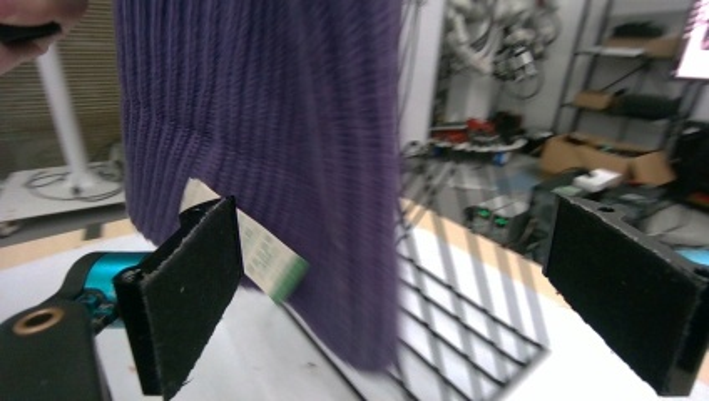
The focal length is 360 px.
pixel (x=644, y=129) camera distance: 2.52 m
deeper of pixel (x=626, y=32) and pixel (x=683, y=60): pixel (x=626, y=32)
Euclidean distance pixel (x=683, y=60) to pixel (x=626, y=32): 1.58 m
camera distance difference pixel (x=517, y=121) vs pixel (x=480, y=253): 2.55 m
far object pixel (x=432, y=44) vs pixel (x=171, y=308): pixel (x=432, y=44)
